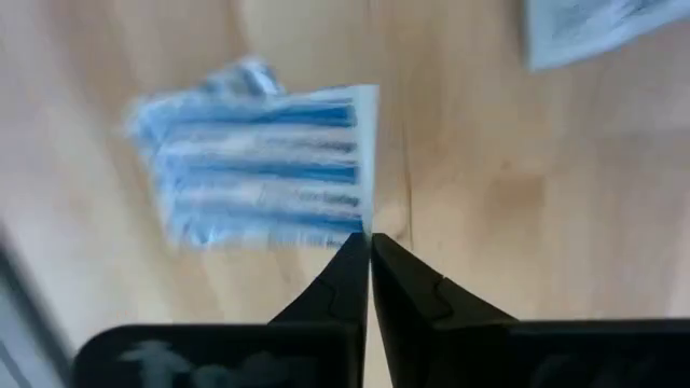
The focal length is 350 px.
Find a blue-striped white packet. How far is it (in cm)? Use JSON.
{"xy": [259, 162], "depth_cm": 12.5}
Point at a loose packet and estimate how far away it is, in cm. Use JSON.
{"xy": [604, 27], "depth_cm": 8.9}
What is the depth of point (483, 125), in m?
0.110
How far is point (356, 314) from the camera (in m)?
0.062
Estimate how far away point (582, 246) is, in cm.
12.0
